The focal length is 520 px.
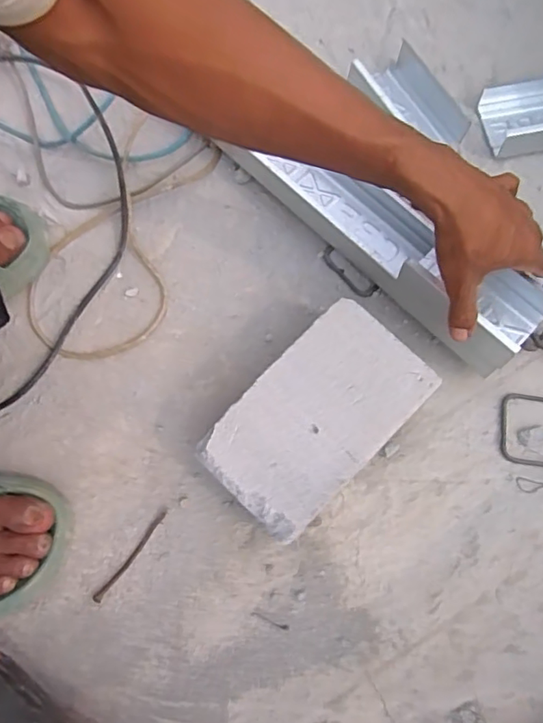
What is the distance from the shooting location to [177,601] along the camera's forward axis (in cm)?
46.9

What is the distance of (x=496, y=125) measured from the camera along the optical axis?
2.031ft

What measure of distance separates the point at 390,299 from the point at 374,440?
177 mm

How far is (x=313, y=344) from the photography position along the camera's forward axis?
460 millimetres

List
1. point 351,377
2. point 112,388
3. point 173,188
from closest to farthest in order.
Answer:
point 351,377 → point 112,388 → point 173,188

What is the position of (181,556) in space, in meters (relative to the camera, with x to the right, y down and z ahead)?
(-0.083, 0.183, 0.482)

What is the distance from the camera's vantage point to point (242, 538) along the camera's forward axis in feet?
1.585

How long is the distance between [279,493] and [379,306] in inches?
9.26

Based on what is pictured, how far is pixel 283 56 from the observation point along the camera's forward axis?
313 mm

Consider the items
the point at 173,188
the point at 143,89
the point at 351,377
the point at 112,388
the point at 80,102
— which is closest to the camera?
the point at 143,89

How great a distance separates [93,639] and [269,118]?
1.479 ft

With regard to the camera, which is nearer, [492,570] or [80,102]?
[492,570]

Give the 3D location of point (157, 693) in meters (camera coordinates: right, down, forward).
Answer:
(-0.099, 0.292, 0.446)

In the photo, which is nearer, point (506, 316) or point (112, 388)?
point (506, 316)

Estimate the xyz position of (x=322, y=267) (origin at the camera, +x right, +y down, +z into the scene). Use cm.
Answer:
(5.7, -9.9, 56.4)

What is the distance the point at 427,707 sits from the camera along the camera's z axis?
427 millimetres

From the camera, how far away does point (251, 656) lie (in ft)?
1.474

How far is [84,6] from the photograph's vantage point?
0.934 feet

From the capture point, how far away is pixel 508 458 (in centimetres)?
49.1

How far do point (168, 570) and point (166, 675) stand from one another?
0.293 feet

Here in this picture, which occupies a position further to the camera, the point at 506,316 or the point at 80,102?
the point at 80,102

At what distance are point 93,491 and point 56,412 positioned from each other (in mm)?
91

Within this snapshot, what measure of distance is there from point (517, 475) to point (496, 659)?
16.9 cm
